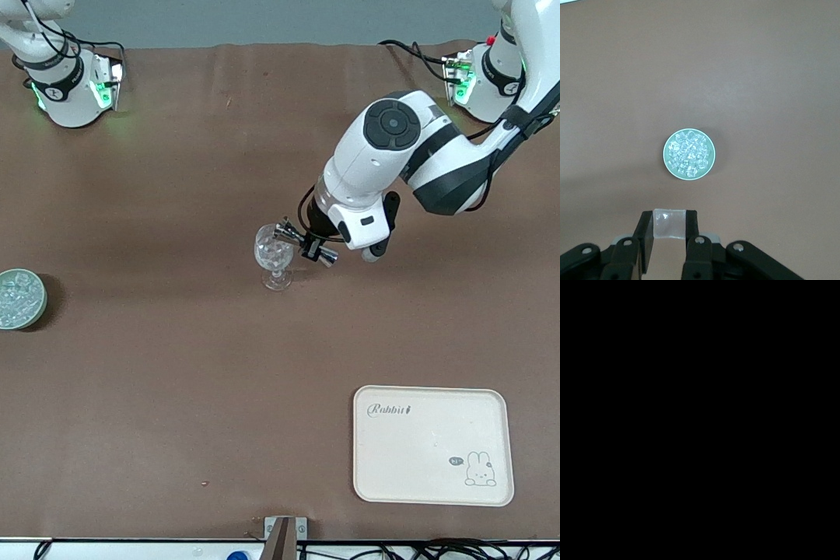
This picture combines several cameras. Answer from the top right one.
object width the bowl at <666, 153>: 13.5 cm
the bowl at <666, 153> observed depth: 59.6 cm
